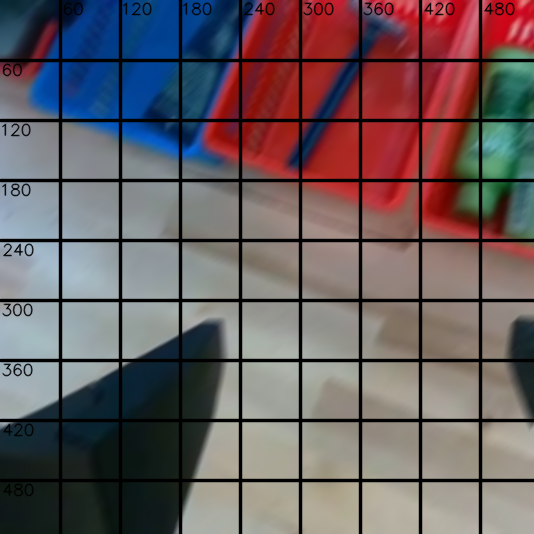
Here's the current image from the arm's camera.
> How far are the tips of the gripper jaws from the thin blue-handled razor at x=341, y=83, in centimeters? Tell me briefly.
The thin blue-handled razor at x=341, y=83 is located 23.6 centimetres from the end effector's fingertips.
